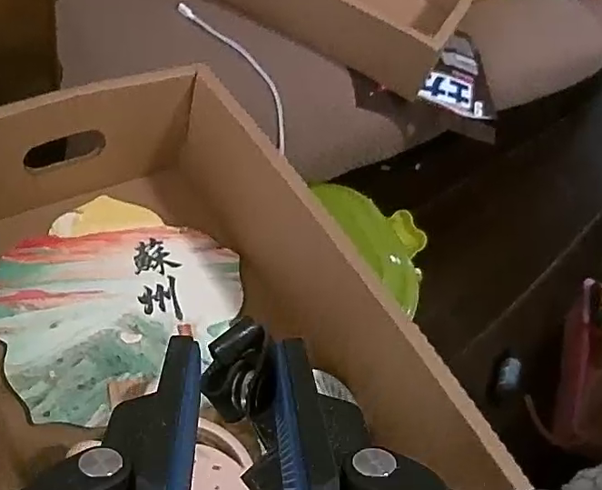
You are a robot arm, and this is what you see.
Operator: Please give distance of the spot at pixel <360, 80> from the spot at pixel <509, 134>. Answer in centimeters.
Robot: 89.8 cm
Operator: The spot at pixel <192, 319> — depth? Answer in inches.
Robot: 15.8 in
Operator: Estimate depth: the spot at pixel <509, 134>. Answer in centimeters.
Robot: 138.5 cm
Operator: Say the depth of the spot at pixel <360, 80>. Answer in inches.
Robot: 24.9 in
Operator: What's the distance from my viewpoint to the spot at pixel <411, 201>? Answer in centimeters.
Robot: 113.5 cm
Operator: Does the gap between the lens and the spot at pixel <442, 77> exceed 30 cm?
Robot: Yes
